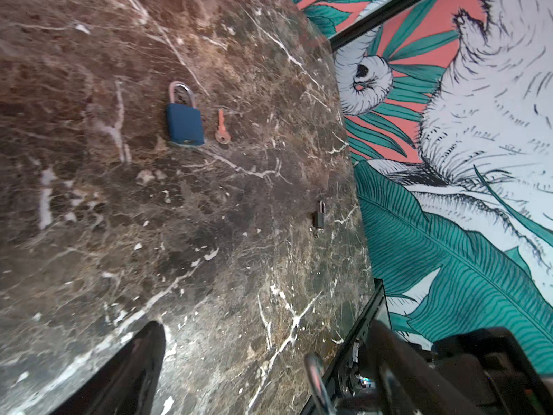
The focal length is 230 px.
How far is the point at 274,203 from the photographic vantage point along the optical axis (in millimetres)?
364

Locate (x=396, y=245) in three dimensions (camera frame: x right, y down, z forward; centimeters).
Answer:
(36.2, 10.6, 73.1)

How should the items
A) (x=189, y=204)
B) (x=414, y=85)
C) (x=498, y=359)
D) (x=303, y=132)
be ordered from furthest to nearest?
(x=414, y=85) > (x=303, y=132) > (x=189, y=204) > (x=498, y=359)

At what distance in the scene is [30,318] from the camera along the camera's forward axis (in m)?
0.142

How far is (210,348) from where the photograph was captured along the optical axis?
243 millimetres

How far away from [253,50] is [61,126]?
30.4 centimetres

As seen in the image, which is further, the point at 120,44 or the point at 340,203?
the point at 340,203

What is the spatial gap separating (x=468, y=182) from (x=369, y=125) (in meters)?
0.293

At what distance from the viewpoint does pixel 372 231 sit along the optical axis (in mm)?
765

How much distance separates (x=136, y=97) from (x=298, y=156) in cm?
29.4

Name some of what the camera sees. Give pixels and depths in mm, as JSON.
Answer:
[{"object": "key", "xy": [222, 130], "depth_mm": 290}, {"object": "padlock", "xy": [184, 123], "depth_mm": 236}, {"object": "table", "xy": [191, 258], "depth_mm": 239}]

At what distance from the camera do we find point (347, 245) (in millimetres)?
587

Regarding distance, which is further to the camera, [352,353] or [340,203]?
[340,203]

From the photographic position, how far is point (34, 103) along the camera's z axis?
15.3 cm

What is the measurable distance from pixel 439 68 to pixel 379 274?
569 millimetres

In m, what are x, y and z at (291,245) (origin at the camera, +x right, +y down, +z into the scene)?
(0.023, 0.057, 0.389)

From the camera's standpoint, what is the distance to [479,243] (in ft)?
2.037

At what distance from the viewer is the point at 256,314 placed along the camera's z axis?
303 millimetres
